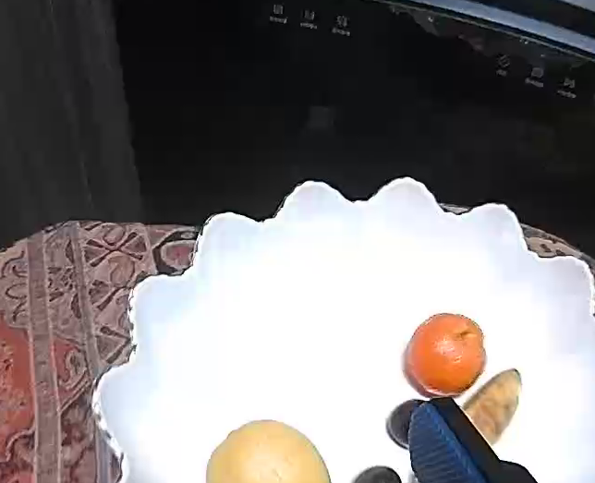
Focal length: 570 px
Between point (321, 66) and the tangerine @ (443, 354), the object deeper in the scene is point (321, 66).
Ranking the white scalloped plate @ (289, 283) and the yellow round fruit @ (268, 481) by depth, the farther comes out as the white scalloped plate.
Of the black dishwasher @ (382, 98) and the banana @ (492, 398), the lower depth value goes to the banana.
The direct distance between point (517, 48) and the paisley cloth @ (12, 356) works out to 42.2cm.
